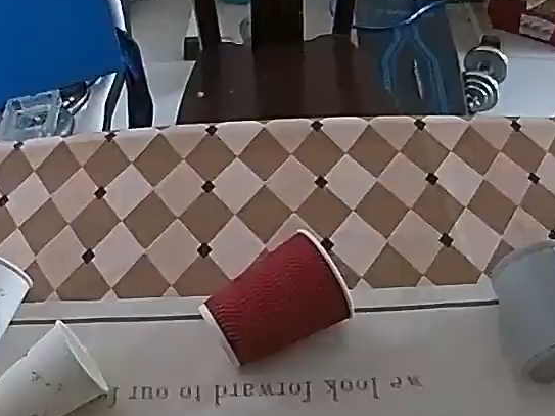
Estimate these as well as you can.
<question>To avoid crossing, the arm entering from the image's left edge should take which object, the red cup at (276, 296) or the grey cup at (547, 311)?</question>
<answer>the red cup</answer>
<question>To grab the grey cup at (547, 311) from the side while staying clear of the red cup at (276, 296), approach from its right or left side, camera's view?</question>
<answer>right</answer>
